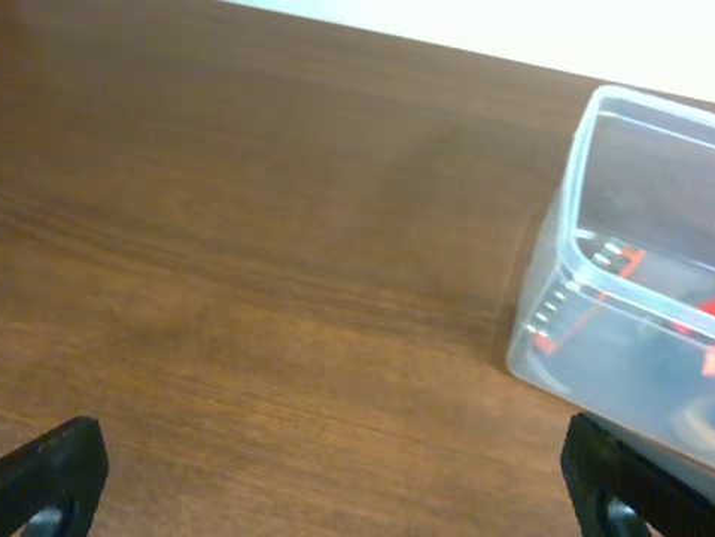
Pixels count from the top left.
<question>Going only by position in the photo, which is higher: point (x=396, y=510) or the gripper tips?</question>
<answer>The gripper tips.</answer>
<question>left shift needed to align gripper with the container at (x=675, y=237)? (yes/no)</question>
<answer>No</answer>
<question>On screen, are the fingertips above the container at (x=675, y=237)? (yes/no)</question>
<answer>No.</answer>
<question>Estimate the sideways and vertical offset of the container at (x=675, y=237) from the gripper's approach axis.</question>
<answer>Right: 244 mm / down: 60 mm.</answer>
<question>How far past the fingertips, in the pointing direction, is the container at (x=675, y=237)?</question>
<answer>About 251 mm.</answer>
